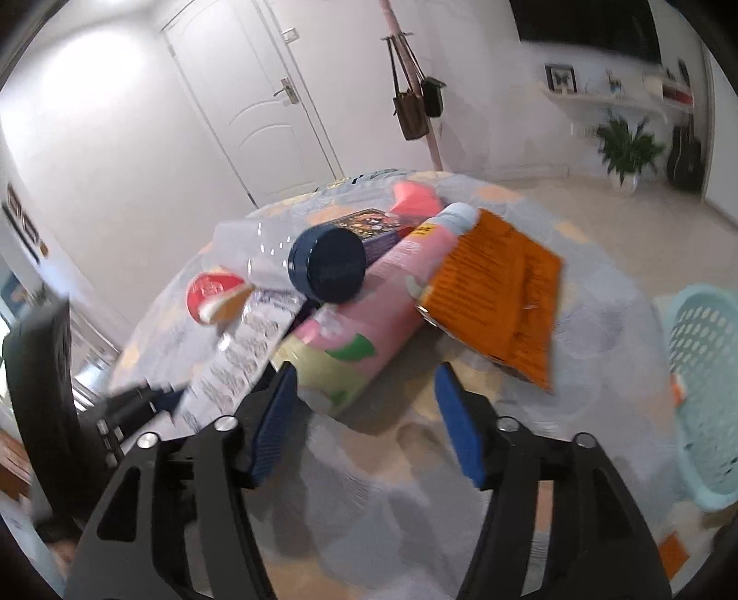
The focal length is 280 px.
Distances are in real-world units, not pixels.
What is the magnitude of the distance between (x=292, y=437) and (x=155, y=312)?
12.34 inches

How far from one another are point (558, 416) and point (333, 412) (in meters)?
0.12

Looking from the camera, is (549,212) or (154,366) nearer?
(549,212)

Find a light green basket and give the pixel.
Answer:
[705,397]

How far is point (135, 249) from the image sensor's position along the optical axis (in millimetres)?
1429

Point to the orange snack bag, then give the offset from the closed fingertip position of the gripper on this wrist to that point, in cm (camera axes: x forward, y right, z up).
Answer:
(497,296), offset (2.1, 7.2, 3.9)

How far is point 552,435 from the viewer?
115mm

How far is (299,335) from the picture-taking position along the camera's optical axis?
0.14 meters

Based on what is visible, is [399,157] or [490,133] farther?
[399,157]

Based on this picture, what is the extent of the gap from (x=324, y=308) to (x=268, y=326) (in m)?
0.04

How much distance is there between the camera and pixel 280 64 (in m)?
1.25

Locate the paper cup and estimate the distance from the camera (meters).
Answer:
[214, 296], 0.200 meters

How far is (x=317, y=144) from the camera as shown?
5.565 ft

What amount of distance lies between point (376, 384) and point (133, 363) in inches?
12.86

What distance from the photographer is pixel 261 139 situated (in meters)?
1.72

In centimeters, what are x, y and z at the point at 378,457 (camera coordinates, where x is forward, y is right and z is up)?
(14.0, 0.5, -8.7)

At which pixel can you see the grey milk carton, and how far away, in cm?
(235, 365), 16.4 cm

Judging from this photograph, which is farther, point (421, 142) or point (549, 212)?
point (421, 142)

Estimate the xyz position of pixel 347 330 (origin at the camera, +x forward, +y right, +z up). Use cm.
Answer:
(14.2, -1.1, -1.5)

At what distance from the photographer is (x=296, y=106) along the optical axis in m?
1.49

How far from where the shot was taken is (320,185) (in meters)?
1.96
